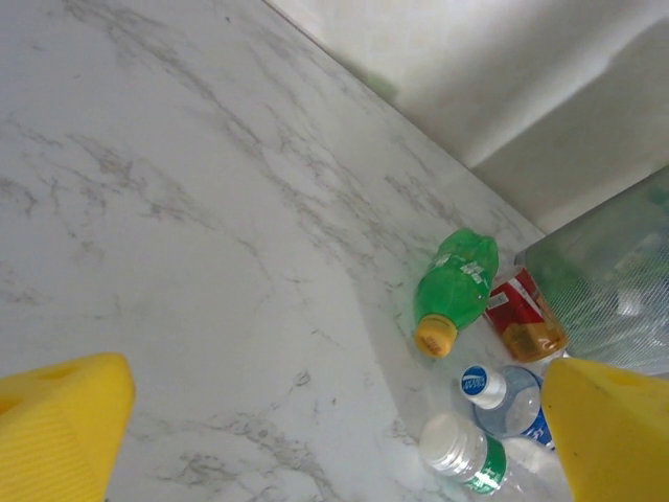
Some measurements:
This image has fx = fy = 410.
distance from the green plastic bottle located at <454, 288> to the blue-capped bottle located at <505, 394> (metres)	0.09
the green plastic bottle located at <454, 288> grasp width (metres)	0.06
